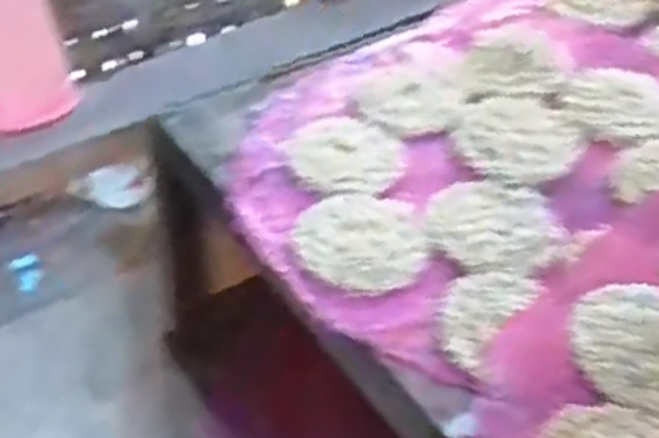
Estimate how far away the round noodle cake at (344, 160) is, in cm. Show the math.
Endpoints: (283, 155), (405, 155)
Actual size ≈ 8.2 cm
Apparent size = 405 − 283 = 122 px
Focal length ≈ 950 px
Depth = focal length × actual size ÷ apparent size = 950 × 8.2 ÷ 122 = 63.9 cm
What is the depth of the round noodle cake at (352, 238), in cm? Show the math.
Endpoints: (291, 244), (429, 244)
Actual size ≈ 8.4 cm
Apparent size = 429 − 291 = 138 px
Depth = focal length × actual size ÷ apparent size = 950 × 8.4 ÷ 138 = 57.8 cm
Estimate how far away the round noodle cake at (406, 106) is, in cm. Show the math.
Endpoints: (351, 100), (460, 100)
Actual size ≈ 7.8 cm
Apparent size = 460 − 351 = 109 px
Depth = focal length × actual size ÷ apparent size = 950 × 7.8 ÷ 109 = 68.0 cm
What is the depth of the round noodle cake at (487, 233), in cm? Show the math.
Endpoints: (424, 225), (567, 232)
Actual size ≈ 8.9 cm
Apparent size = √((567 − 424)² + (232 − 225)²) = 143 px
Depth = focal length × actual size ÷ apparent size = 950 × 8.9 ÷ 143 = 59.1 cm
